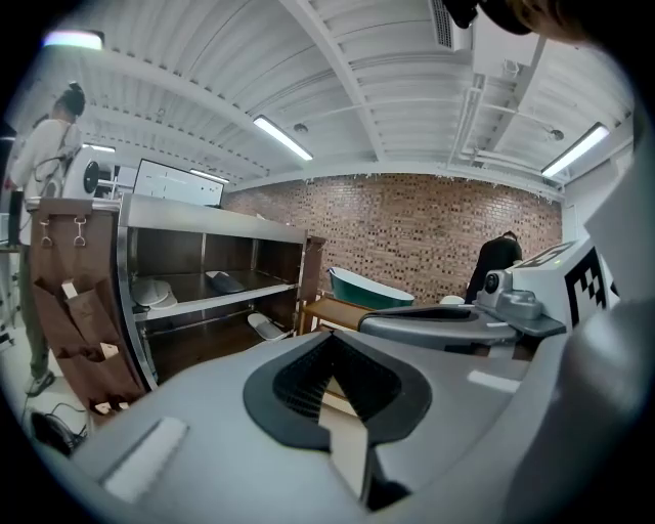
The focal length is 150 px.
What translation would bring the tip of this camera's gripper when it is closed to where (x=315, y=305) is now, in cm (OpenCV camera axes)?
(-8.5, 23.0, 77.2)

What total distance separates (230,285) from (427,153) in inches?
127.95

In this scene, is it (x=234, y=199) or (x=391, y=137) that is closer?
(x=391, y=137)

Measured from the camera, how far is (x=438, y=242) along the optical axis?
207.5 centimetres

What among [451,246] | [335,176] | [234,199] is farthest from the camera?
[234,199]

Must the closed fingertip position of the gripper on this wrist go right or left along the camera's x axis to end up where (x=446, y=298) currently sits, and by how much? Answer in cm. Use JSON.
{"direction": "right", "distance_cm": 164.8}

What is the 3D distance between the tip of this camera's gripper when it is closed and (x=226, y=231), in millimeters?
494

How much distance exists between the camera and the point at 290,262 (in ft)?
2.861

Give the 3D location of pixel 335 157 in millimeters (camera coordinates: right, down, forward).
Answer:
(134, -2109, 2900)

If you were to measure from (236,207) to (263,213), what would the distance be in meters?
1.562

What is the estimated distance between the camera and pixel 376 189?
2.524 meters

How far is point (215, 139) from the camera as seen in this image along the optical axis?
231.0 centimetres

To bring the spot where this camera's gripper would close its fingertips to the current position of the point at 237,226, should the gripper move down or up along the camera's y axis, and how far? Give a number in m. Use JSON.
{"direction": "up", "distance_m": 0.158}

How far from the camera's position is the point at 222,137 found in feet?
7.456

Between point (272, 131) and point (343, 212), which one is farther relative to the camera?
point (343, 212)

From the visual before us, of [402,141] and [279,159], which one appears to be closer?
[402,141]

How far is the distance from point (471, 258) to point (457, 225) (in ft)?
1.764

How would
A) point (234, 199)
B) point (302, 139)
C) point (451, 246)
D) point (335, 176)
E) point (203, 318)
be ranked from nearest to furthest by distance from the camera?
point (203, 318) < point (451, 246) < point (302, 139) < point (335, 176) < point (234, 199)

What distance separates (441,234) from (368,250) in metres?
1.198

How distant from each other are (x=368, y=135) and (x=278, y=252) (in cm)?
217.3

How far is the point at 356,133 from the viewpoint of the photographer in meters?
2.090

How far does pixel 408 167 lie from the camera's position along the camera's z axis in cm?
223.5

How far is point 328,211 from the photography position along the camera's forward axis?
9.751 feet

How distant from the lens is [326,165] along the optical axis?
298.2cm

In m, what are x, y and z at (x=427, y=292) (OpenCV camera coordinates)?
(1.546, 0.547, 2.152)

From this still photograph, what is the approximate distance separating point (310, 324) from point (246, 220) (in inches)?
31.42

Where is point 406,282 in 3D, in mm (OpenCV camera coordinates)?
(1252, 411, 2303)
